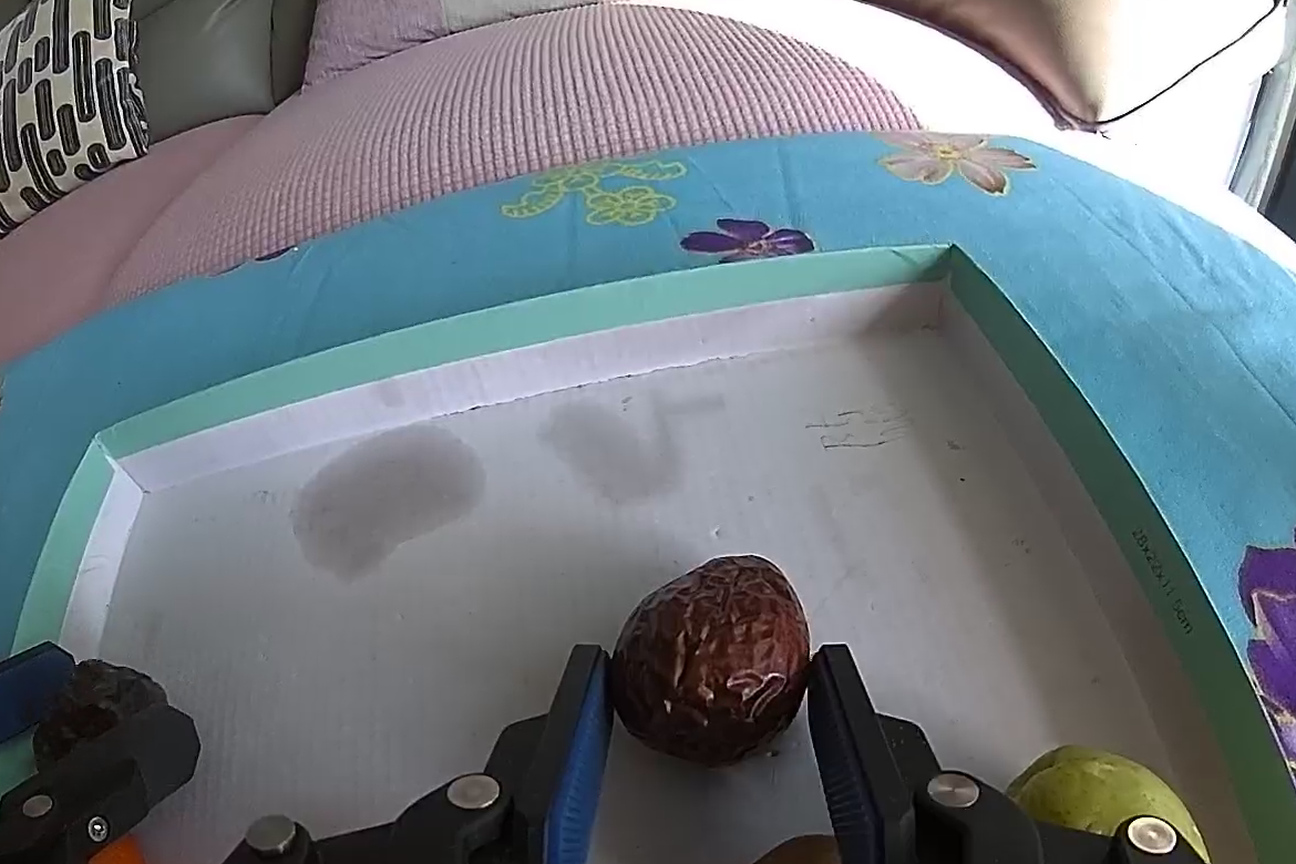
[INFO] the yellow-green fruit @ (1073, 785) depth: 8.7 centimeters
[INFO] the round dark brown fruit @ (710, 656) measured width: 3.7 centimeters
